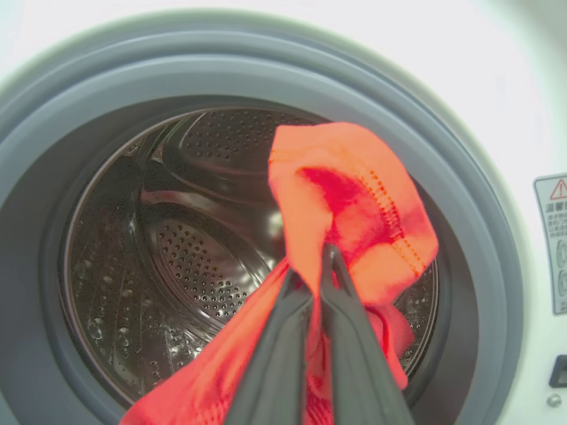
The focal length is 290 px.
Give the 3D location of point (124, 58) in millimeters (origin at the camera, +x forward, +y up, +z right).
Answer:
(123, 64, -65)

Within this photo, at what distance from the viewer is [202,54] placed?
120 mm

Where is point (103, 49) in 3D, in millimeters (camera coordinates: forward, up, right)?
(121, 66, -73)

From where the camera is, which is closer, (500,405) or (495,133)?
(495,133)

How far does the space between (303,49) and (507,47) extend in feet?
0.277

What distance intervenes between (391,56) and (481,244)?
3.72 inches

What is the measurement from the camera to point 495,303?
0.438ft

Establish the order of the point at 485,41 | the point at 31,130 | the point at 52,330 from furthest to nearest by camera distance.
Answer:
1. the point at 52,330
2. the point at 31,130
3. the point at 485,41

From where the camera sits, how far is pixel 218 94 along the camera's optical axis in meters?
0.127

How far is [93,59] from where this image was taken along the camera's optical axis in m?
0.123

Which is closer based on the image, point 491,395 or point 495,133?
point 495,133

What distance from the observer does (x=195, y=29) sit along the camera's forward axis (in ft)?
0.386

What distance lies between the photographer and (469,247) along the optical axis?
128 mm

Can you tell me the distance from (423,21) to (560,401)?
209 millimetres

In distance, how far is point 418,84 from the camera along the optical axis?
11.4 cm

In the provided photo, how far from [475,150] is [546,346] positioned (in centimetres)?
11.3

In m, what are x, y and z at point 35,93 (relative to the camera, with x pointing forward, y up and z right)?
(0.128, 0.050, -0.105)

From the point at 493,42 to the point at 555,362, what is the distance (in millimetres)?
165

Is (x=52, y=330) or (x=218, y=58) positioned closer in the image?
(x=218, y=58)

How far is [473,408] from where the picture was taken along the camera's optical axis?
14.5cm

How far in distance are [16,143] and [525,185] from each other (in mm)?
232

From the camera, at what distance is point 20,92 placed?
12.7 centimetres

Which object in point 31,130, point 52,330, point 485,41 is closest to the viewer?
point 485,41
